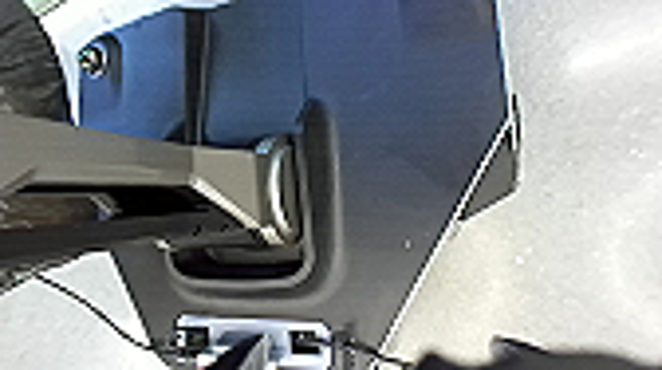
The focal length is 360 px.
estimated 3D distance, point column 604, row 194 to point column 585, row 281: 147 mm
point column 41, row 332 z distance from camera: 1015 mm
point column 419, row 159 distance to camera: 382 mm
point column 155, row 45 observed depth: 516 mm
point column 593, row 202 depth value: 588 mm
